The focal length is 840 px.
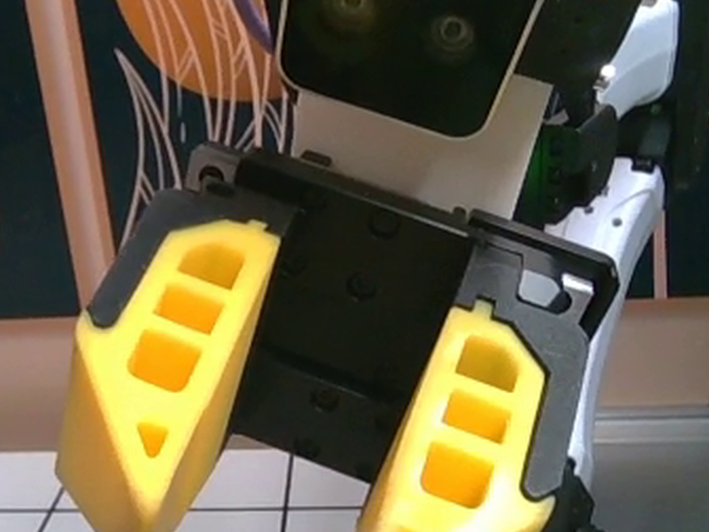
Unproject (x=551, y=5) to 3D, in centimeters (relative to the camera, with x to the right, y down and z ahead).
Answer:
(3.3, -4.3, 14.7)

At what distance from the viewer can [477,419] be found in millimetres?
144

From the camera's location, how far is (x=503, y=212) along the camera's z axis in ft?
0.623

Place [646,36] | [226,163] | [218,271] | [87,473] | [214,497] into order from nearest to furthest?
[87,473], [218,271], [226,163], [646,36], [214,497]

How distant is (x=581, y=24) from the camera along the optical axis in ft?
0.486

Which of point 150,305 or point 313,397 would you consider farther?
point 313,397

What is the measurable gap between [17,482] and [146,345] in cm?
65.9

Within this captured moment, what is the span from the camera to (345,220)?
0.579 feet

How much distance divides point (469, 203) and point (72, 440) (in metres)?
0.100

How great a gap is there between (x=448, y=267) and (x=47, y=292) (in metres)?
0.683

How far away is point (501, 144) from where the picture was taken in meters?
0.178

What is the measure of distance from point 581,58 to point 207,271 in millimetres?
77

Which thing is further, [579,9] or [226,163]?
[226,163]

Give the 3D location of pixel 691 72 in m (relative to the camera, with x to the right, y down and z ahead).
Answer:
(0.188, -0.108, 0.498)

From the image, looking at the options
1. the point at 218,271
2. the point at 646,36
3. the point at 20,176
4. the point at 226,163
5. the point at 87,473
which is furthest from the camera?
the point at 20,176

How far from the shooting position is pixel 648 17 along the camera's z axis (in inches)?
18.20

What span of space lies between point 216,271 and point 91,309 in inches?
1.07

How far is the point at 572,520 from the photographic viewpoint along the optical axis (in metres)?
0.446

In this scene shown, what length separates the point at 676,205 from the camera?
0.745 metres

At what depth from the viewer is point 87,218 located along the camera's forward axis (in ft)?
2.487

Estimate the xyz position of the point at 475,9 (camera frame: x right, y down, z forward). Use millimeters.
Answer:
(20, -42, 144)

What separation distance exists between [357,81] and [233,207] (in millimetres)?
34
